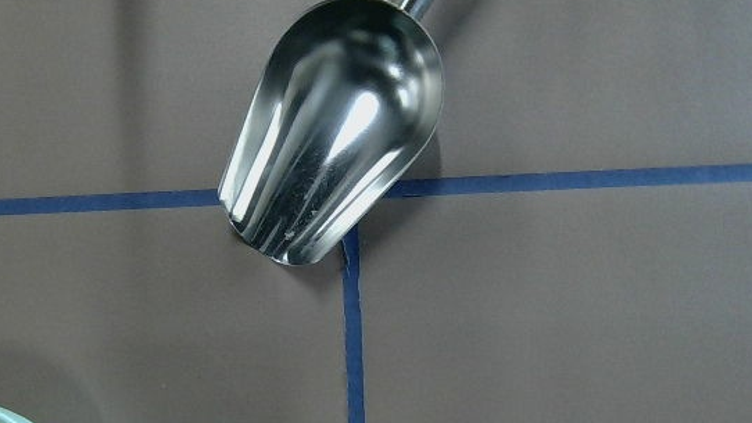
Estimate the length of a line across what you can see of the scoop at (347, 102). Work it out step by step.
True size ≈ 14.9 cm
Edge pixels: (280, 261), (390, 3)
Size in pixels = √((390 - 280)² + (261 - 3)²) = 280 px
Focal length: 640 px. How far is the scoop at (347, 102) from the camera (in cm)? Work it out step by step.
Distance from the camera = focal length × true size / size in pixels = 640 × 14.9 / 280 = 34.1 cm
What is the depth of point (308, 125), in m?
0.358
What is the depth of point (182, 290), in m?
0.380
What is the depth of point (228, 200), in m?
0.369
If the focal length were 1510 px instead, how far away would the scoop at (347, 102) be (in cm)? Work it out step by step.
Distance from the camera = focal length × true size / size in pixels = 1510 × 14.9 / 280 = 80.4 cm
